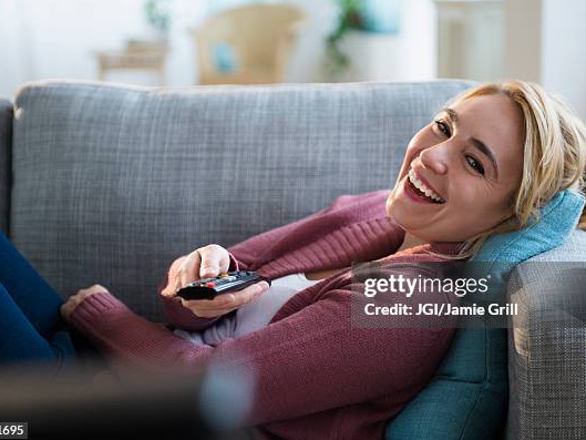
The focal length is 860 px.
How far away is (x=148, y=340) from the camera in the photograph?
4.60 feet

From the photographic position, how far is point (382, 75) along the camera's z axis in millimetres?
5486

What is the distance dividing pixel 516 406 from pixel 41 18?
15.6ft

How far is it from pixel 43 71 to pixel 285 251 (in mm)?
4157

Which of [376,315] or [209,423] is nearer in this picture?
[209,423]

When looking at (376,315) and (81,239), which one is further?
(81,239)

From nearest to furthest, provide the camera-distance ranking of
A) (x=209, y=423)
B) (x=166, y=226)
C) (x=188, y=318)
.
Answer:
1. (x=209, y=423)
2. (x=188, y=318)
3. (x=166, y=226)

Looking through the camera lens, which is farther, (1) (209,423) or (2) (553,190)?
(2) (553,190)

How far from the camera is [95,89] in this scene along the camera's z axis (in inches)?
75.1

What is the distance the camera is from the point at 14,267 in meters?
1.52

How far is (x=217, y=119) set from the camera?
1.83 meters

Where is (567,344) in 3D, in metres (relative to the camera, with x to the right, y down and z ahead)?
(0.33, 0.15, 1.04)

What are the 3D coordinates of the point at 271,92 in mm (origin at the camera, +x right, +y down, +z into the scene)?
(-46, -281, 1884)

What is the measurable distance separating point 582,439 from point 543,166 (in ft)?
1.29

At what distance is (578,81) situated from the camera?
2.55m

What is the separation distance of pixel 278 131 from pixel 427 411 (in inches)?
30.5

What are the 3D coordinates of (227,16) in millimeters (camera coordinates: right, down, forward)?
(-411, -1281, 5377)

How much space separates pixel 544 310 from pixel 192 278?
22.5 inches

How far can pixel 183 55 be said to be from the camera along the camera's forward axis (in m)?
5.77

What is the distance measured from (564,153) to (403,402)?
0.44m

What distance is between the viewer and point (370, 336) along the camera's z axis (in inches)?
45.7

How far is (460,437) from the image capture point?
47.9 inches

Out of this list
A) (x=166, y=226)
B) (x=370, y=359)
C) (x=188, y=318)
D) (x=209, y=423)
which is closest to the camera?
(x=209, y=423)
